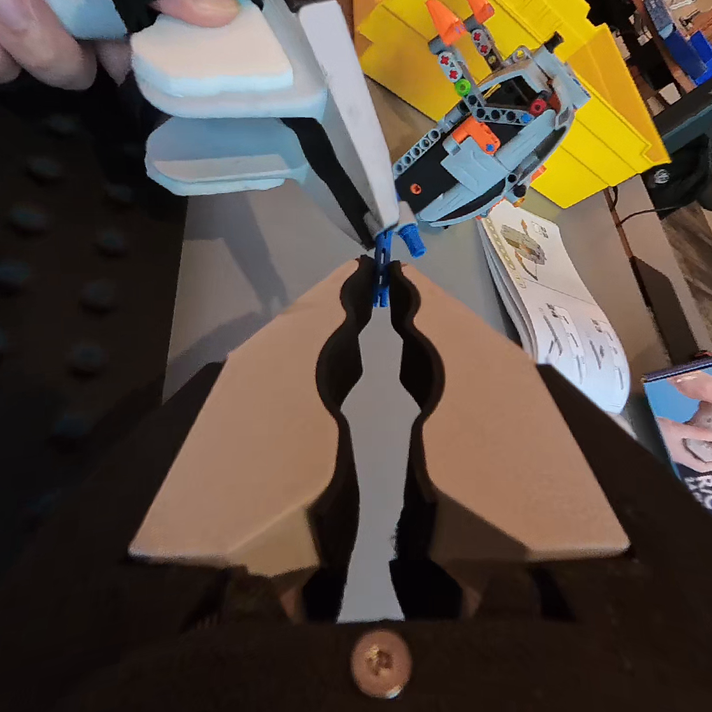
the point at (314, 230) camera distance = 27.0 centimetres
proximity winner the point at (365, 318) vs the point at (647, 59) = The point at (365, 318)
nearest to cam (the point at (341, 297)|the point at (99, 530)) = The point at (99, 530)
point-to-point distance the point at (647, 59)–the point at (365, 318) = 246.9 centimetres
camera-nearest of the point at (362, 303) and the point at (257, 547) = The point at (257, 547)
